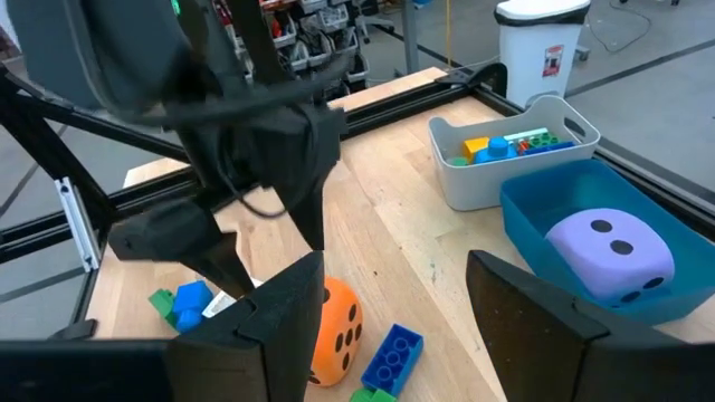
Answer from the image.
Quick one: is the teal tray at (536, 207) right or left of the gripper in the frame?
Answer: Right
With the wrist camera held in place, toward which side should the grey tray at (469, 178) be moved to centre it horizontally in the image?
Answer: Left
